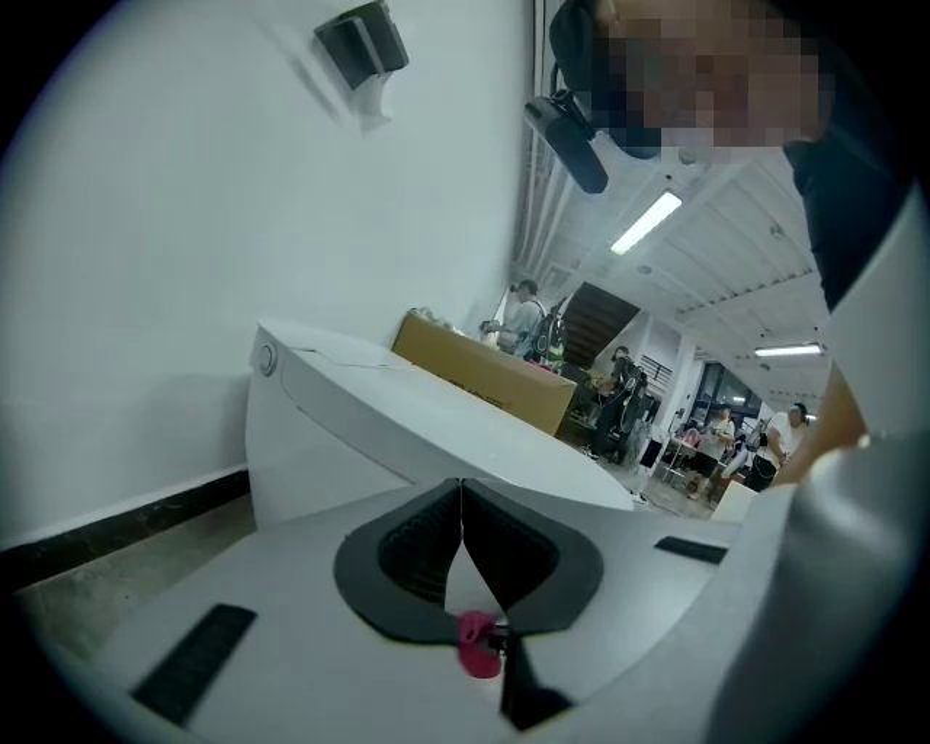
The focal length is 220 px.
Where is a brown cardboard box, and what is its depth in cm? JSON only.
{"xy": [538, 395], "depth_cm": 88.4}
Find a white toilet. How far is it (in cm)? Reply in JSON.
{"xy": [346, 422], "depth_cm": 23.2}
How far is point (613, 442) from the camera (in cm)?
281.8
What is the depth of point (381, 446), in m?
0.224
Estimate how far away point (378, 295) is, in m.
0.729
